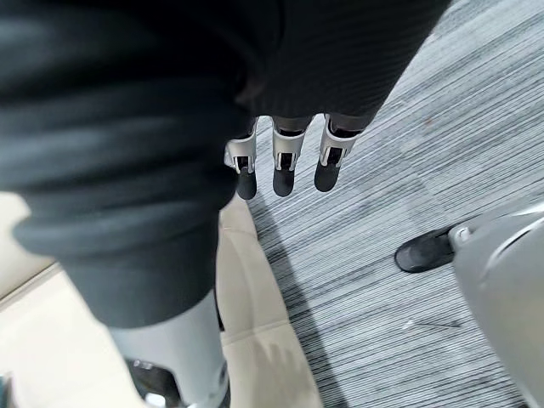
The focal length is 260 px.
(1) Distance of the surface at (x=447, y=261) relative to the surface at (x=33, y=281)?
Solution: 67.4 centimeters
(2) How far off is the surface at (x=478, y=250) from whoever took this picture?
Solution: 20.8 centimeters
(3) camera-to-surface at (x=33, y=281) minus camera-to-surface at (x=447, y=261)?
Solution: -13.5 centimeters
